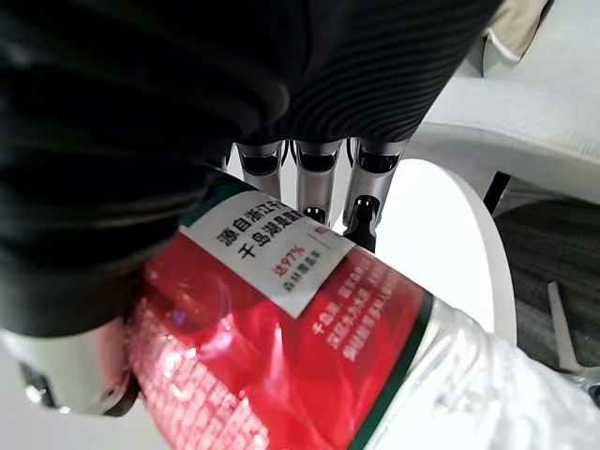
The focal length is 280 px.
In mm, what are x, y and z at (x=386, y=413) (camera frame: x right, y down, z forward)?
(21, 40, 63)

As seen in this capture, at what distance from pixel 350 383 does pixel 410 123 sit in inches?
2.86

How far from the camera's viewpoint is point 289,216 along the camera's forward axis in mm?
88

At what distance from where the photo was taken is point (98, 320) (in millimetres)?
62

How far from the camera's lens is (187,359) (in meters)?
0.067

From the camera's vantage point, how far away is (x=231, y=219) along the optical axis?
8.2 cm

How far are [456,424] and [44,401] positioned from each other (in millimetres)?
99

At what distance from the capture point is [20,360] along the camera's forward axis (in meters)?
0.063

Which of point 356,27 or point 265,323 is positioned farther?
point 265,323

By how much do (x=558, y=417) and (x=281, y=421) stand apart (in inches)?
2.64

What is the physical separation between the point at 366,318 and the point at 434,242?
261 mm

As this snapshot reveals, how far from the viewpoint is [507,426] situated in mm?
64

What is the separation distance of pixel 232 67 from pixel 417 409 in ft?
0.259

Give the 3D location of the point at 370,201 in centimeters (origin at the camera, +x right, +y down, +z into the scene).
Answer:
(3.7, -1.7, 13.1)

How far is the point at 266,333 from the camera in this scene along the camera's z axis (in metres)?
0.067

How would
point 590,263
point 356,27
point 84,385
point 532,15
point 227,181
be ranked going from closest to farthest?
point 356,27, point 84,385, point 227,181, point 532,15, point 590,263

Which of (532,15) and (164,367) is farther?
(532,15)

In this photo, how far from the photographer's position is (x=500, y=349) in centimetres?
7.5

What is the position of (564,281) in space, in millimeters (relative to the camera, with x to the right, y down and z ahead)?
(642, 106, 650)

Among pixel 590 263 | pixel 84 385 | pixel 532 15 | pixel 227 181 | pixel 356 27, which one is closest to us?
pixel 356 27

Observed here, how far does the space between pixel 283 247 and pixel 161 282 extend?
3.3cm

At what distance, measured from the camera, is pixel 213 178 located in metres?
0.092

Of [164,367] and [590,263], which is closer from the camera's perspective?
[164,367]
